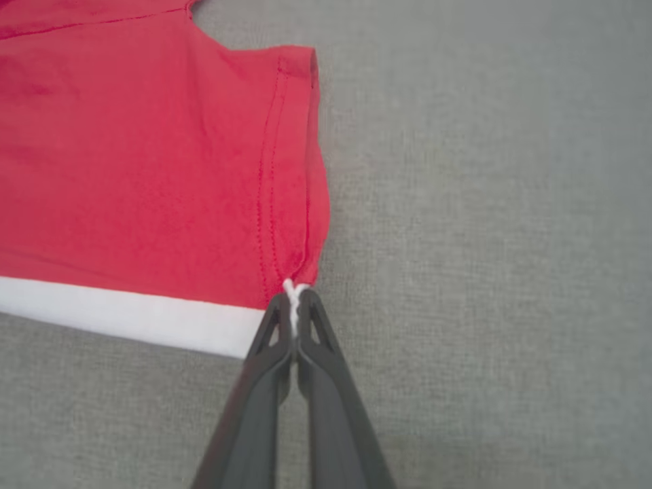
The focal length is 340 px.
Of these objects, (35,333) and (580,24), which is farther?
(580,24)

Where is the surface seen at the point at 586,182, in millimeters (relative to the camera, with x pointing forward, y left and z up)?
(174, -124, 29)

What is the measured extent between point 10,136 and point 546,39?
32.3 cm

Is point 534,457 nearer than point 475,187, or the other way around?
point 534,457

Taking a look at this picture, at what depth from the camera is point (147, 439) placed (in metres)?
0.13

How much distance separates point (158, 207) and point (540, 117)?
8.15 inches

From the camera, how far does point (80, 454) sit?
13.2cm

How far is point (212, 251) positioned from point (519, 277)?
14.1cm

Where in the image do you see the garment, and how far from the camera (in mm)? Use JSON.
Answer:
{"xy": [93, 169], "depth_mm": 176}

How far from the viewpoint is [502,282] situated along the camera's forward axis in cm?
15.3

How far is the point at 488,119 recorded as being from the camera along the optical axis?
19.1 cm

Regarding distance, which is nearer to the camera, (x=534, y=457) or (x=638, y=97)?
(x=534, y=457)

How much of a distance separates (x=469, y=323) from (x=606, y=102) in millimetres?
150

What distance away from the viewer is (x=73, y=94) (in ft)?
0.62

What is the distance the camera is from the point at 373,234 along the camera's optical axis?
6.38 inches

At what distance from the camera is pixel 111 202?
0.17m

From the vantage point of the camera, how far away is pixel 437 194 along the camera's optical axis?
171 mm

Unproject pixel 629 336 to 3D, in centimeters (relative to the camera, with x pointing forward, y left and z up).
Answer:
(14.4, -12.5, -3.8)
